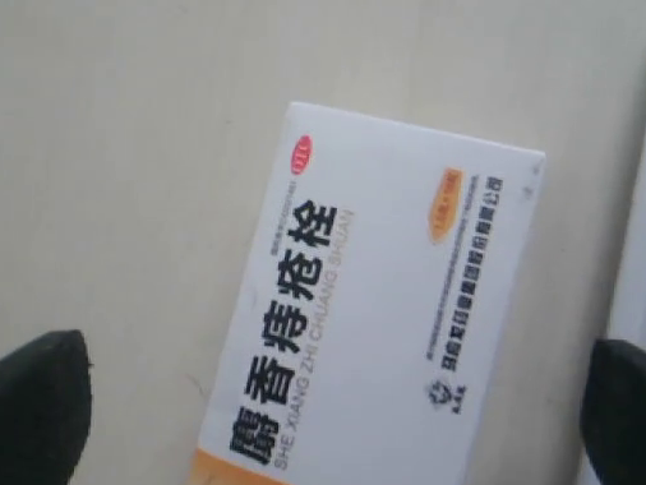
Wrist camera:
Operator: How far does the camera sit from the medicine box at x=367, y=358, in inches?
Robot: 5.1
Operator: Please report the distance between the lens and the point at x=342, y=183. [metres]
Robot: 0.133
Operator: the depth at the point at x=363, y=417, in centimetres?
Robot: 13.1
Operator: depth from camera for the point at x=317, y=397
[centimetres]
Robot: 13.3
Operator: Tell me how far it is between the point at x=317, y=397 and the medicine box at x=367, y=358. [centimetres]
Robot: 1.4
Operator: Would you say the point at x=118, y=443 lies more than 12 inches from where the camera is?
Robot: No
